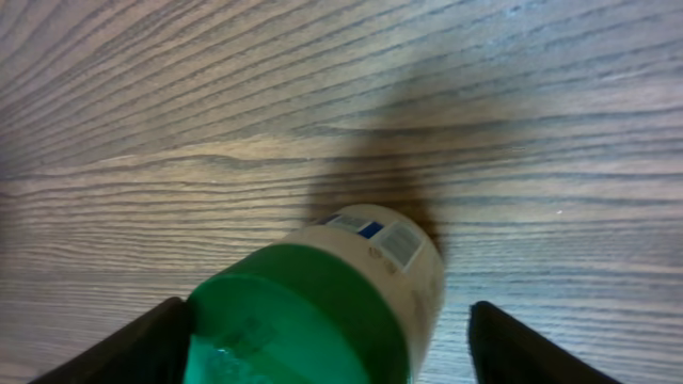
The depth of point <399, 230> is 13 centimetres.
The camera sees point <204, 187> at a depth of 19 centimetres.
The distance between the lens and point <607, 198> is 13 centimetres.
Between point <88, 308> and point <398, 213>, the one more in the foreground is point <398, 213>.
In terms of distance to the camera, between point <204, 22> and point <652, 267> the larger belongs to point <204, 22>.
